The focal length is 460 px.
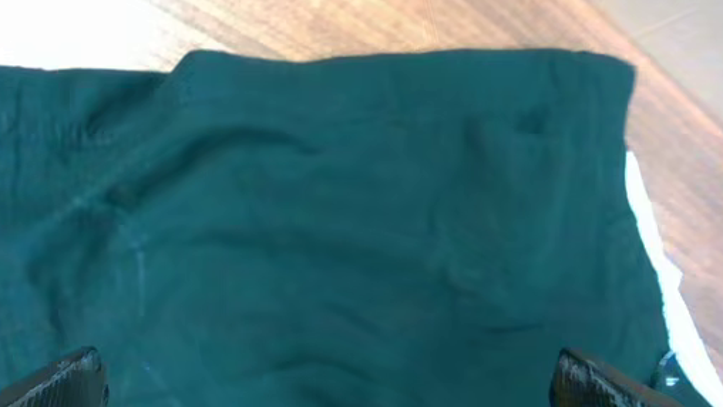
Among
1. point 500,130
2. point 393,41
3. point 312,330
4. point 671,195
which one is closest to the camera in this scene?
point 312,330

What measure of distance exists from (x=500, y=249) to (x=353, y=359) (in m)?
0.132

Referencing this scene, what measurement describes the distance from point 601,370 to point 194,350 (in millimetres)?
189

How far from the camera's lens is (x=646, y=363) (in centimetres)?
37.7

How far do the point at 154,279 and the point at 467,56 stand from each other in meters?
0.261

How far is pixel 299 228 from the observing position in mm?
259

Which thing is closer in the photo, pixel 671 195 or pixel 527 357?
pixel 527 357

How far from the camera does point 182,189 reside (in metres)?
0.228

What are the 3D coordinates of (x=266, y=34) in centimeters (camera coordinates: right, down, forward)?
(-5.6, -10.0, 27.2)

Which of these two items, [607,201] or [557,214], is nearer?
[557,214]

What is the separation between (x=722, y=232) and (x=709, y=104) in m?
0.130

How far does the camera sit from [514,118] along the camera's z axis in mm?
356

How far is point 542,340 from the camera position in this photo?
0.334 m

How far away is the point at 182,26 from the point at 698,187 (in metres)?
0.481

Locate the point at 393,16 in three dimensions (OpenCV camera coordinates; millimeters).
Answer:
(22, -129, 321)

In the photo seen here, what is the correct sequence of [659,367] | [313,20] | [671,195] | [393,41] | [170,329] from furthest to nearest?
[671,195] → [659,367] → [393,41] → [313,20] → [170,329]

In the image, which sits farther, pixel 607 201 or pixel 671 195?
pixel 671 195

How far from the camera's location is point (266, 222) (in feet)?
0.816

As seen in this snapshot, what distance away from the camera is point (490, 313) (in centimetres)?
31.8

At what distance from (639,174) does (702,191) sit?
0.096 m

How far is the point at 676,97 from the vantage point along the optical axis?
1.559 feet

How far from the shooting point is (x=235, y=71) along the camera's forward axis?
25.1 cm

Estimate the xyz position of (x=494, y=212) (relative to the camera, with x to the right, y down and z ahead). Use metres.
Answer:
(0.093, 0.007, 0.330)
